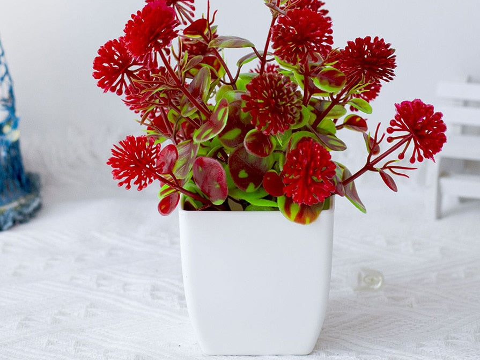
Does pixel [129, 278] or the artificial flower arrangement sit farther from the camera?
pixel [129, 278]
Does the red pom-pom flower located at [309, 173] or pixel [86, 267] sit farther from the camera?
pixel [86, 267]
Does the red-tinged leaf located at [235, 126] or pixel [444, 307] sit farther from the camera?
pixel [444, 307]
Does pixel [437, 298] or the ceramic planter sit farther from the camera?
pixel [437, 298]
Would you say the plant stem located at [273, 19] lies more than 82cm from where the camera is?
no
